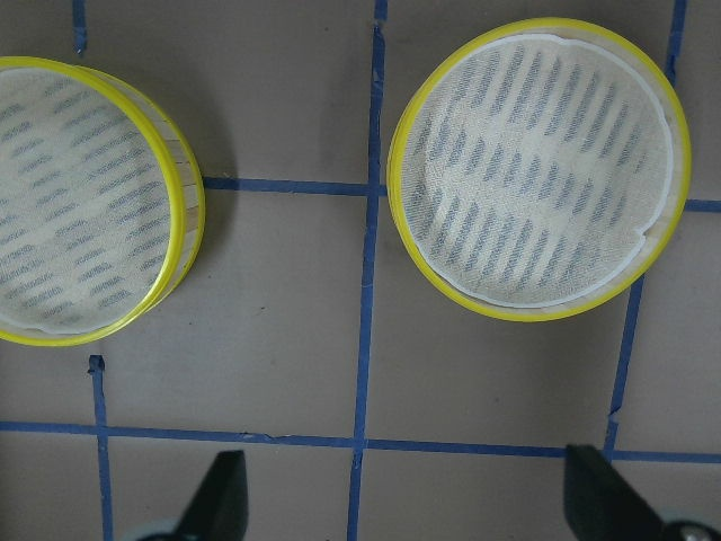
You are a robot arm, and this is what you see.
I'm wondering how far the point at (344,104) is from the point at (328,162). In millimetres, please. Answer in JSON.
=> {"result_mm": 49}
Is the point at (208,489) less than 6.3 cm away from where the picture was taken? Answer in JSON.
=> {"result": false}
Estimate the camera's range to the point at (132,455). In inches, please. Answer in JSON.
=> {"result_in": 19.8}
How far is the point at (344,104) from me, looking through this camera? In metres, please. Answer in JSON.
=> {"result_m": 0.432}
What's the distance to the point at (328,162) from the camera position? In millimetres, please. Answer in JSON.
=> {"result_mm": 442}
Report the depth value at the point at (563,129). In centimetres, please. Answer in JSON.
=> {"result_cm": 41.3}
